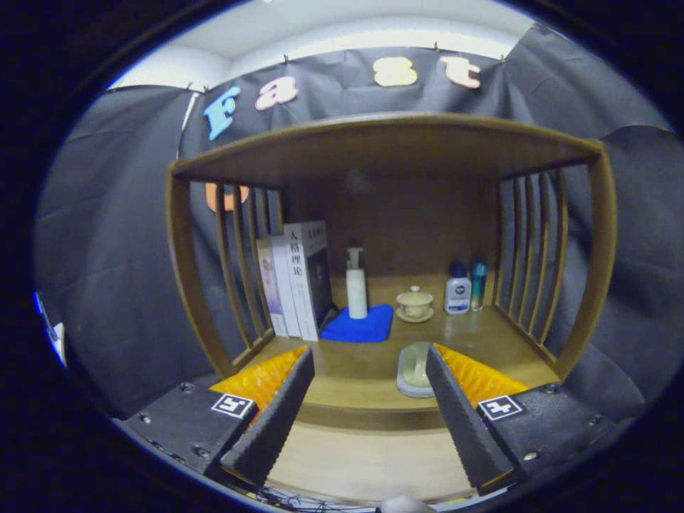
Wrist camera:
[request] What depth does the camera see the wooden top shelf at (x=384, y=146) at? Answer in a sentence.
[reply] The z-distance from the camera to the wooden top shelf at (x=384, y=146) is 26 cm.
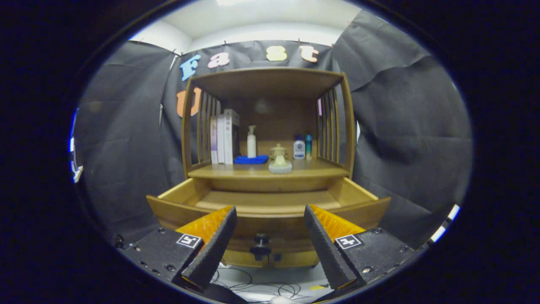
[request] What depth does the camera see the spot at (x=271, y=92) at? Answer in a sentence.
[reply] The z-distance from the camera to the spot at (x=271, y=92) is 58 cm.
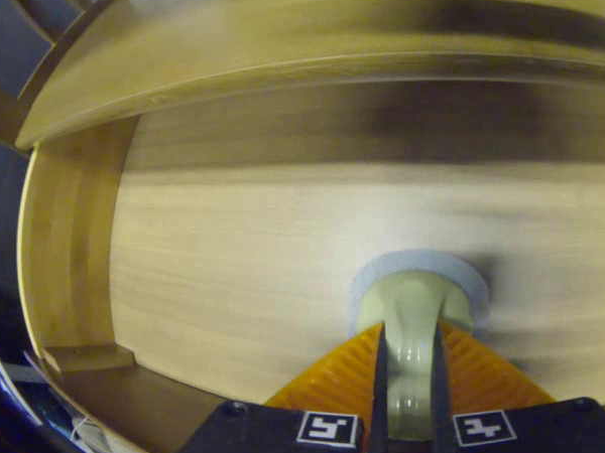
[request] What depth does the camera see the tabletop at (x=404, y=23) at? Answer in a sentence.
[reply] The z-distance from the camera to the tabletop at (x=404, y=23) is 8 cm.
